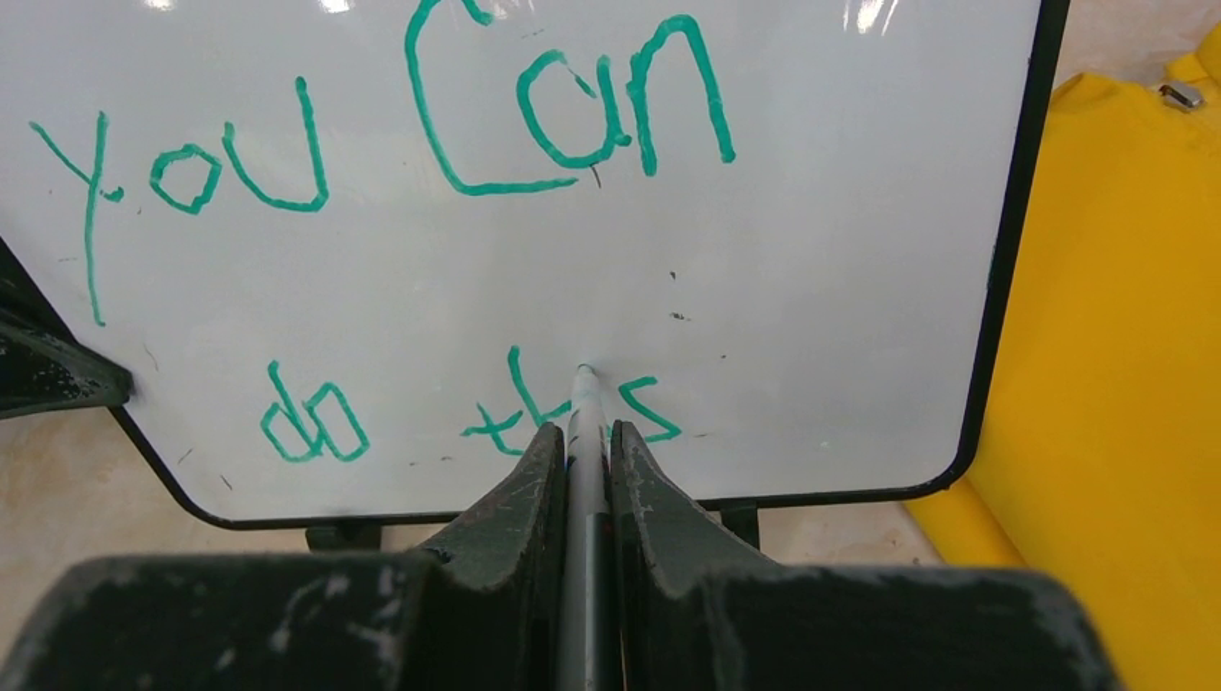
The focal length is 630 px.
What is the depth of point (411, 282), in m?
0.188
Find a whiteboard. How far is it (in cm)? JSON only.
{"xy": [464, 195], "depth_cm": 17.2}
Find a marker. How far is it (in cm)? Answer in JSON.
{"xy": [586, 648], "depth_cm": 8.0}
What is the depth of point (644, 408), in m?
0.206
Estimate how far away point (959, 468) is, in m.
0.207
